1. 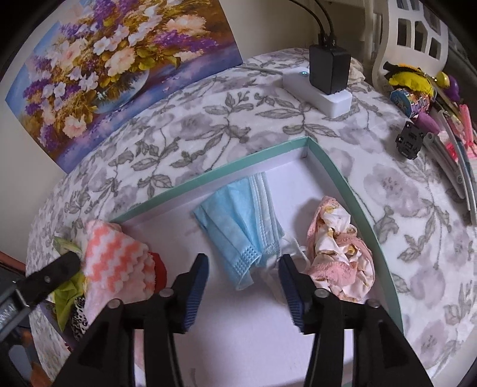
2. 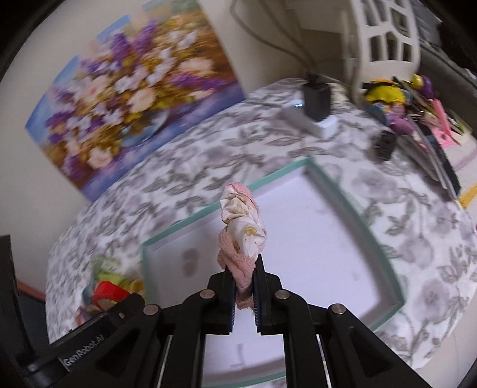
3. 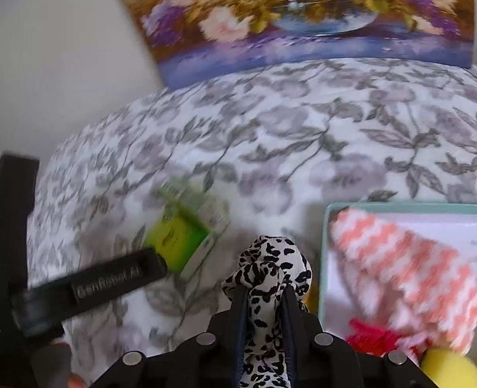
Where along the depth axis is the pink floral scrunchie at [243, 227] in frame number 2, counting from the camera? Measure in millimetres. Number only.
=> 115
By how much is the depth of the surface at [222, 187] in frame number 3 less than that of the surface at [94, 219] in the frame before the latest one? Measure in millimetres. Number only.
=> 153
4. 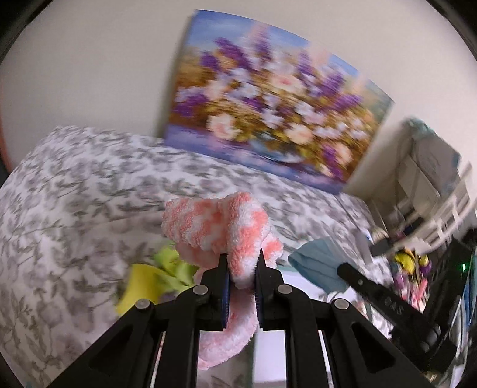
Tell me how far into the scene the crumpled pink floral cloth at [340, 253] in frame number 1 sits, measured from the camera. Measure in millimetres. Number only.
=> 121
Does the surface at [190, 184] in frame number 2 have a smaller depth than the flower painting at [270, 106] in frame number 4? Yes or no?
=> Yes.
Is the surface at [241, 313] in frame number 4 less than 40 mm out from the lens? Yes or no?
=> No.
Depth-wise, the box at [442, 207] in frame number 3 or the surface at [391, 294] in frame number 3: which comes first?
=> surface at [391, 294] in frame number 3
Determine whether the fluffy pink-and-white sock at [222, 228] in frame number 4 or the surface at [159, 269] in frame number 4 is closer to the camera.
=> fluffy pink-and-white sock at [222, 228] in frame number 4
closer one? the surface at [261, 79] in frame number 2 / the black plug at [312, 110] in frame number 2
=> black plug at [312, 110] in frame number 2
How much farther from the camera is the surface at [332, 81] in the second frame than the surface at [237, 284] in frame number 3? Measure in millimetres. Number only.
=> 262
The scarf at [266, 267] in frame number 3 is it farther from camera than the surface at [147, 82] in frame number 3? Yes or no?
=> No.
